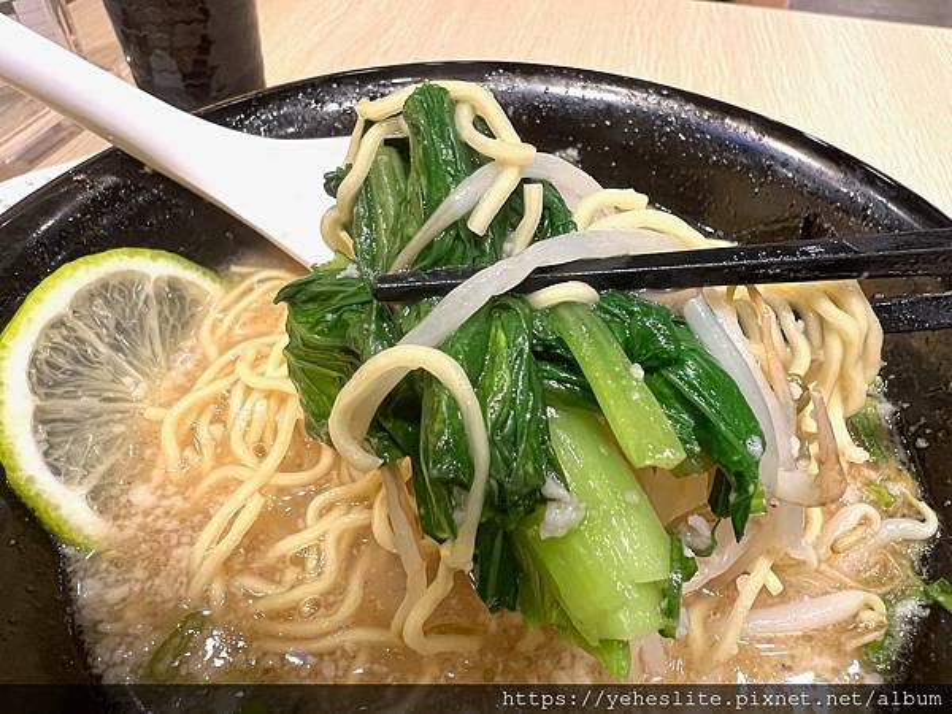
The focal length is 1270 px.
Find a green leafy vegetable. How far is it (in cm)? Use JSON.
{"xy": [506, 432], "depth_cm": 21.4}
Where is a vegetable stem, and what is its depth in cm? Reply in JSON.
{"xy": [619, 389], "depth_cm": 21.8}
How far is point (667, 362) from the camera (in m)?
0.228
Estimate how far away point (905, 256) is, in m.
0.232
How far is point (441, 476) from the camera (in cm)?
21.2
